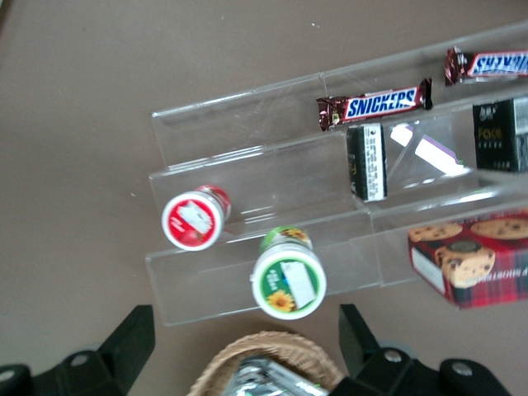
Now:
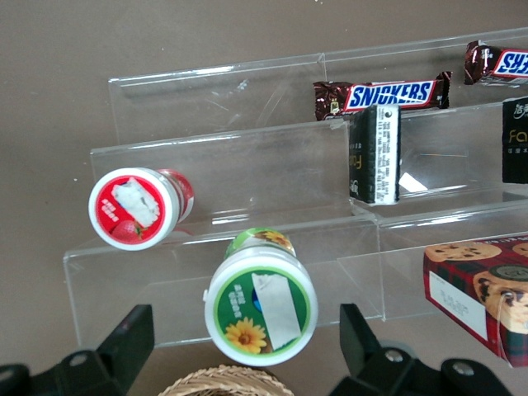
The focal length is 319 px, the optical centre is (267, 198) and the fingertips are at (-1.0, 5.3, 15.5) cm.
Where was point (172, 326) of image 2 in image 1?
[226, 301]
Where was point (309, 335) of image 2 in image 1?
[321, 298]
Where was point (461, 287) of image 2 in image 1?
[429, 259]
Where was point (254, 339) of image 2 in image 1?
[286, 303]
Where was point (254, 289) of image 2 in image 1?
[282, 272]
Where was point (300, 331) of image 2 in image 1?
[315, 296]
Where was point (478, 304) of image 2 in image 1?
[438, 270]
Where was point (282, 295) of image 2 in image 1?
[301, 275]
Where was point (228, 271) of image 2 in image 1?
[265, 261]
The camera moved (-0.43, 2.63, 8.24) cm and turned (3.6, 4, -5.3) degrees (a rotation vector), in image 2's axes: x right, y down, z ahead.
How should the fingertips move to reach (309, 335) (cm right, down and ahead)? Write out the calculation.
Match in image 1: (321, 298)
Lens distortion: small
With the camera's turn undone = (321, 298) rotated by (-3.6, -4, 5.3) degrees = (289, 323)
Disparity in x = 289 - 309 = -20 px
Pixels from centre = 289 - 267 = 22 px
Depth = (focal length * move right - pixels from centre * move ahead) / disparity = (319 * (-0.43) - 22 * 8.24) / (-20) = (-137.17 - 181.28) / (-20) = -318.45 / (-20) = 15.9 cm
Right of the camera = (x - centre x) * depth / focal length = (309 - 267) * 15.9 / 319 = 2.1 cm
Down from the camera = (y - centre y) * depth / focal length = (335 - 198) * 15.9 / 319 = 6.8 cm
Offset = (right, down, depth) - fingertips = (2.1, 6.8, 15.9) - (-1.0, 5.3, 15.5) = (3.1, 1.5, 0.4) cm
If I closed now, would that point be between the fingertips? maybe
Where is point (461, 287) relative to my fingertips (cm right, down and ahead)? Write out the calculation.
Match in image 1: (429, 259)
Lens distortion: small
With the camera's turn undone = (429, 259) rotated by (-3.6, -4, 5.3) degrees = (397, 291)
Disparity in x = 397 - 461 = -64 px
Pixels from centre = 397 - 267 = 130 px
Depth = (focal length * move right - pixels from centre * move ahead) / disparity = (319 * (-0.43) - 130 * 8.24) / (-64) = (-137.17 - 1071.2) / (-64) = -1208.37 / (-64) = 18.9 cm
Right of the camera = (x - centre x) * depth / focal length = (461 - 267) * 18.9 / 319 = 11.5 cm
Down from the camera = (y - centre y) * depth / focal length = (287 - 198) * 18.9 / 319 = 5.3 cm
Offset = (right, down, depth) - fingertips = (11.5, 5.3, 18.9) - (-1.0, 5.3, 15.5) = (12.5, 0.0, 3.4) cm
If I closed now, would that point be between the fingertips? no
